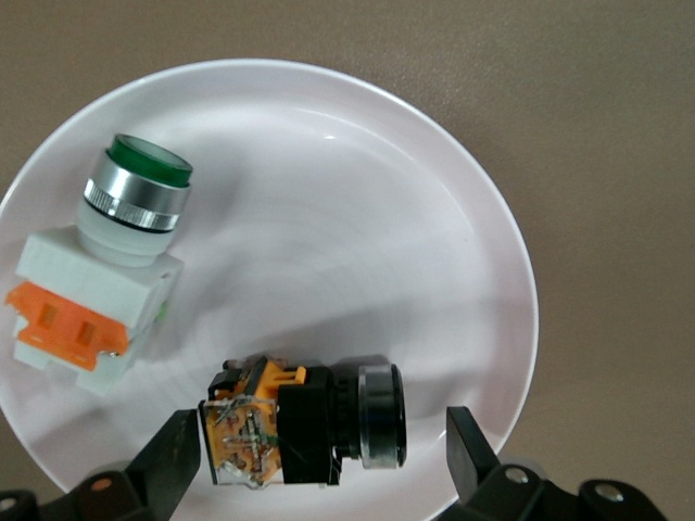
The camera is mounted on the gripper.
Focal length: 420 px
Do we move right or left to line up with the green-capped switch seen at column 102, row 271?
Relative to the gripper, the green-capped switch seen at column 102, row 271 is on the left.

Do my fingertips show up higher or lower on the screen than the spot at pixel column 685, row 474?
In the picture, the fingertips appear higher than the spot at pixel column 685, row 474.

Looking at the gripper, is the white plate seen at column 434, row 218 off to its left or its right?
To grasp the white plate seen at column 434, row 218, the jaws have to slide right.

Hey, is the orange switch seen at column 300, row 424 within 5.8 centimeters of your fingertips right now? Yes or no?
Yes.

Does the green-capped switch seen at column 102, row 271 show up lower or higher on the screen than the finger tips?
The green-capped switch seen at column 102, row 271 is higher in the picture.

